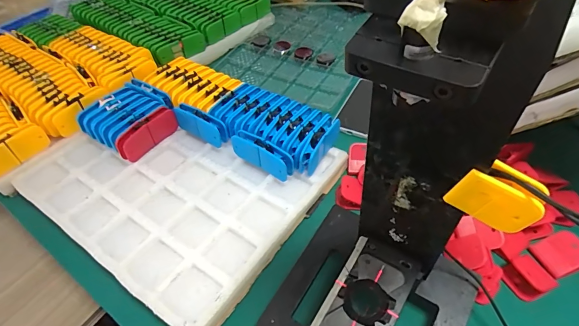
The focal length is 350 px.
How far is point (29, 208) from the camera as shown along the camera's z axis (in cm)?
54.8

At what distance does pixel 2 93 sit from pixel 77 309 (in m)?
0.436

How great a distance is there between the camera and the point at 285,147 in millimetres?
543

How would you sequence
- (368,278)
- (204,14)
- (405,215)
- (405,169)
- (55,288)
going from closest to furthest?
(405,169), (405,215), (368,278), (55,288), (204,14)

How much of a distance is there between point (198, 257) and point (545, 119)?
0.503m

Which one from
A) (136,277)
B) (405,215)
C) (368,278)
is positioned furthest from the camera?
(136,277)

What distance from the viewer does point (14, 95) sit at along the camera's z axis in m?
0.641

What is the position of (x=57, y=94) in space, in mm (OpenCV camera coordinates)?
(-422, -124, 632)

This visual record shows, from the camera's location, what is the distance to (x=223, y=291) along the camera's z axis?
420 millimetres

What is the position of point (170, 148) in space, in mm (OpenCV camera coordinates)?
(-208, -26, 606)

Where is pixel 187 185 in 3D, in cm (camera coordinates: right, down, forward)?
(-16.0, 3.6, 54.6)

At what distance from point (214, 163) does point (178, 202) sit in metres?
0.091

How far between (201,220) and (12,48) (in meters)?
0.626

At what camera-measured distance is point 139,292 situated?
1.390 feet

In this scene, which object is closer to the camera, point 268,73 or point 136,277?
point 136,277

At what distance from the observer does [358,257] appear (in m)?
0.392

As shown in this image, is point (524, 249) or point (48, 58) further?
point (48, 58)

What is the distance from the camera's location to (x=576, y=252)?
0.442 meters

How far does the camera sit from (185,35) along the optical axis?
30.64 inches

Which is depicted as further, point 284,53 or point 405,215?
point 284,53

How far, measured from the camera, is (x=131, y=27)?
82.1cm

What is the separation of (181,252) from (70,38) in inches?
24.07

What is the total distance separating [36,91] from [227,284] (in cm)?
52.9
